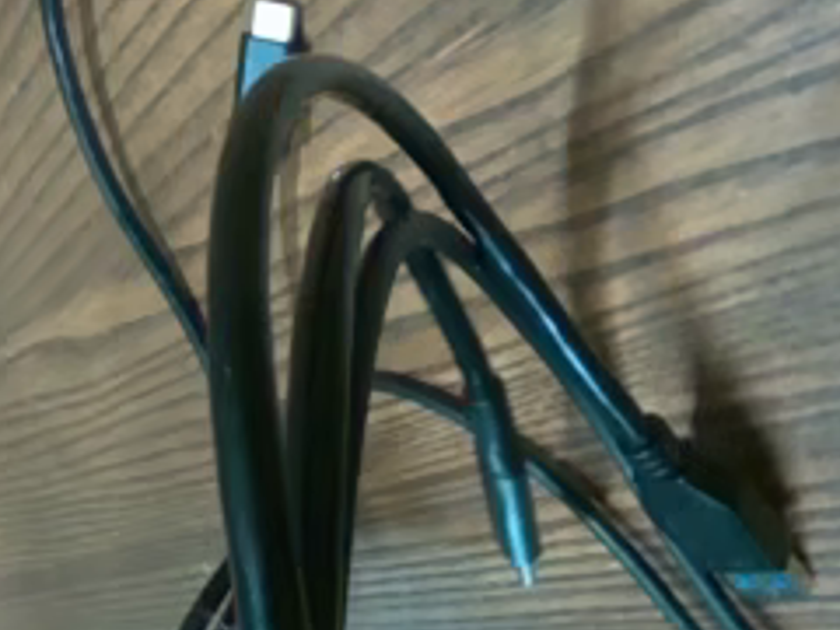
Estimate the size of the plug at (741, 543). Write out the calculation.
Physical size: about 3.5 cm
Edges: (636, 464), (804, 590)
Apparent size = sqrt((804 - 636)^2 + (590 - 464)^2) = 210 px
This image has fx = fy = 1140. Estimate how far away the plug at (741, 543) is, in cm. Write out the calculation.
Depth = focal length * physical size / apparent size = 1140 * 3.5 / 210 = 19.0 cm
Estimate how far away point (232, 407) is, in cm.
8.3
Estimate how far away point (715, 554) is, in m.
0.194
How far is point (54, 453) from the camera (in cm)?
35.3
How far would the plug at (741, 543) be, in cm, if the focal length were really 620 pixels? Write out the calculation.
Depth = focal length * physical size / apparent size = 620 * 3.5 / 210 = 10.3 cm
